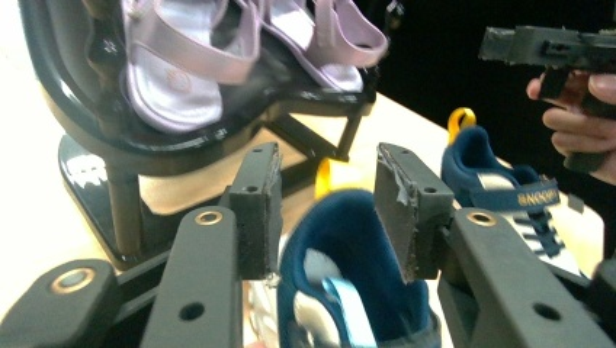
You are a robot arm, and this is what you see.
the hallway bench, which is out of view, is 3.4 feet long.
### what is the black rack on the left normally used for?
holding shoes

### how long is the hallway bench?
3.4 feet

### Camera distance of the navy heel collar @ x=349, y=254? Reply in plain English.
It's roughly 18.3 centimetres from the lens.

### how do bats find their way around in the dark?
most of them use echolocation, making sounds and listening for the echoes.

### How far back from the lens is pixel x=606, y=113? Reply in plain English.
Depth: 24.8 centimetres.

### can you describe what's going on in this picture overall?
a pair of dark gripper jaws is in front of a navy kids' shoe on a light surface, with another navy shoe off to the right. on the left there's a black rack holding light pink shoes with straps. a hand holding a dark device shows at the right edge against a dark background.

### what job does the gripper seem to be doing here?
picking up or arranging shoes

